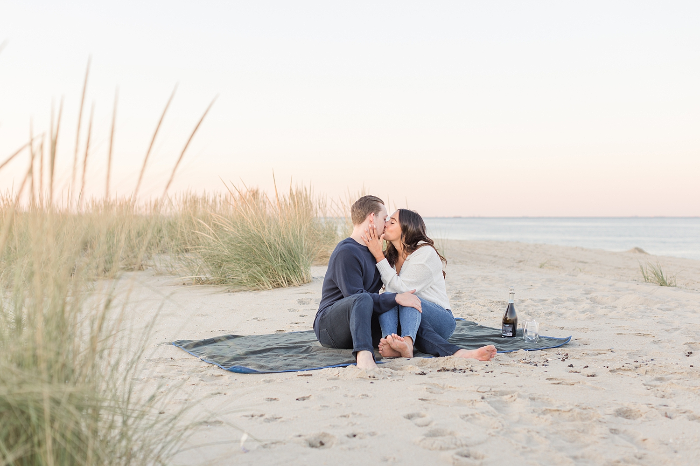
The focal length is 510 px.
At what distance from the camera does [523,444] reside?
206 centimetres

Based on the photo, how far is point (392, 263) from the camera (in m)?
4.17

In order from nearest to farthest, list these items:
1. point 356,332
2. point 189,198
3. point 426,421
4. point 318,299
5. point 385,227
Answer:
point 426,421
point 356,332
point 385,227
point 318,299
point 189,198

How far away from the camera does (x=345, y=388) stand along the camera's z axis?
2.81 metres

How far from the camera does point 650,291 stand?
6.34 metres

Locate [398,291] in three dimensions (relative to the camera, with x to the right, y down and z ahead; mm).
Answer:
(360, 440, 3775)

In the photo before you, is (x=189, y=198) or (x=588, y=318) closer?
(x=588, y=318)

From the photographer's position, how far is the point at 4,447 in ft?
4.12

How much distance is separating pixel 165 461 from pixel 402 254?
8.58ft

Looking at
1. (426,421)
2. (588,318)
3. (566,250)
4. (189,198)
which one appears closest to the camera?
(426,421)

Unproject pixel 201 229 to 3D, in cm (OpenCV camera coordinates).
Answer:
(-240, -6, 817)

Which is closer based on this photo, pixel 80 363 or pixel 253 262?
pixel 80 363

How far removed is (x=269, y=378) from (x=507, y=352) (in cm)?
178

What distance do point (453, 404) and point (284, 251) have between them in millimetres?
4481

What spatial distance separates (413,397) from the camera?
262 cm

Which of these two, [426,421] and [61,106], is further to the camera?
[426,421]

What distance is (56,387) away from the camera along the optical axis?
1.27 metres

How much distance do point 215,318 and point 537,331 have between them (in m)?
3.09

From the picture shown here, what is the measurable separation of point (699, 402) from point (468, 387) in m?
1.13

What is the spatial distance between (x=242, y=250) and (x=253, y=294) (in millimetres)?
687

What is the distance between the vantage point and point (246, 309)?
5.57 metres

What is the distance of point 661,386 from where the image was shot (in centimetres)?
282

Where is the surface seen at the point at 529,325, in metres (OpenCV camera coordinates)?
(1.41, 0.73, 3.98)
